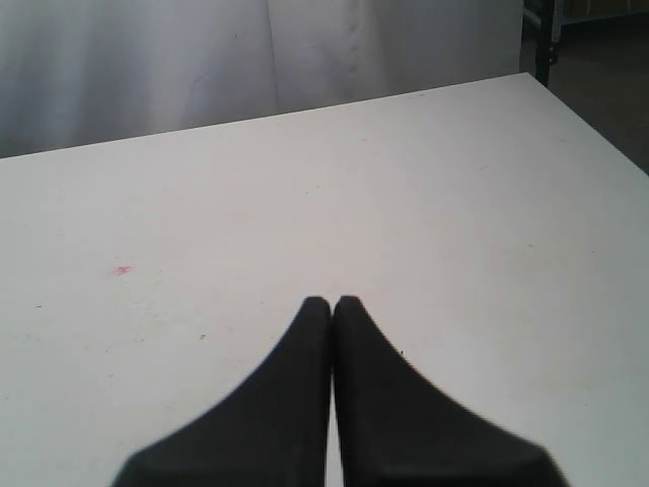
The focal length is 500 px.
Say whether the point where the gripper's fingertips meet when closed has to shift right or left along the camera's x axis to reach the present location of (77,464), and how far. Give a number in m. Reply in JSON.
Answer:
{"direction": "left", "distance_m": 0.147}

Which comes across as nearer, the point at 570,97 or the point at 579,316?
the point at 579,316

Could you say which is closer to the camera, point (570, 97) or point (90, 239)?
point (90, 239)

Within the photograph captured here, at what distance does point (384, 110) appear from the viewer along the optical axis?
0.644m

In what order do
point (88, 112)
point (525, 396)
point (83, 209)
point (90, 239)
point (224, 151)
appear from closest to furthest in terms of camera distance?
point (525, 396), point (90, 239), point (83, 209), point (224, 151), point (88, 112)

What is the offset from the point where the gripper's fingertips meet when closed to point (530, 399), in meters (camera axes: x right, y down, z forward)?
(0.119, 0.069, 0.173)

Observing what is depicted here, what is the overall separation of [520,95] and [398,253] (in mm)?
332

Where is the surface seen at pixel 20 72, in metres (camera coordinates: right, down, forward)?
(-0.476, -0.236, 0.794)

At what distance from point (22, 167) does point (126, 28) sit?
0.268 m

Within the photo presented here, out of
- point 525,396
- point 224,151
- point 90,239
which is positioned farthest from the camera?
point 224,151

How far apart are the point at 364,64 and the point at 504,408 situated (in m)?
0.608

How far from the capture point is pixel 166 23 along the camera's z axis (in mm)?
762

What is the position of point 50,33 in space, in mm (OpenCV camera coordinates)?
(-415, -287, 768)

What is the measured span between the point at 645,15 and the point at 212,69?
9.538 ft

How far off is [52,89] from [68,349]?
58.8 centimetres

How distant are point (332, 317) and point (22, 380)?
344mm

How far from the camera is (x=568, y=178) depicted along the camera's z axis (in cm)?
46.7

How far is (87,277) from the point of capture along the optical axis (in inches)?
17.47

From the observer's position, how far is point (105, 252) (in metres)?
0.472

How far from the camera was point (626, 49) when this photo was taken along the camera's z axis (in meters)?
2.425

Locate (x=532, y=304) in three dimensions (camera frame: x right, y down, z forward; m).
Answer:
(0.146, 0.057, 0.350)

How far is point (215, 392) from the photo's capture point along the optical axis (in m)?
0.328

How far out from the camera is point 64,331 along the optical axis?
0.393 meters

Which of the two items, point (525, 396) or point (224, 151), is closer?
point (525, 396)

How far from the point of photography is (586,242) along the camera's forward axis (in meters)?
0.394

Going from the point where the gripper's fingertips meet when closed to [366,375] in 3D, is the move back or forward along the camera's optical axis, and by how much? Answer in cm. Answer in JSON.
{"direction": "back", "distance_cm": 4.0}

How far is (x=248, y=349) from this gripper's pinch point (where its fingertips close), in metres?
0.245
